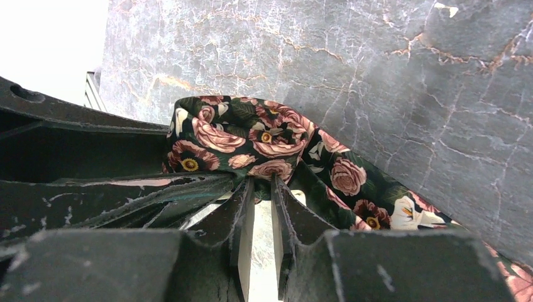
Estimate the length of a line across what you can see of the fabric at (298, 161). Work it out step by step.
Physical span ~ 11.4 cm
Endpoints: (171, 121), (432, 205)
Span in the image = sqrt((432 - 171)**2 + (205 - 121)**2) = 274 px
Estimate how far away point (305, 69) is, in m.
0.154
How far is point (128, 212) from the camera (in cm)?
9.1
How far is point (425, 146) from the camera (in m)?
0.112
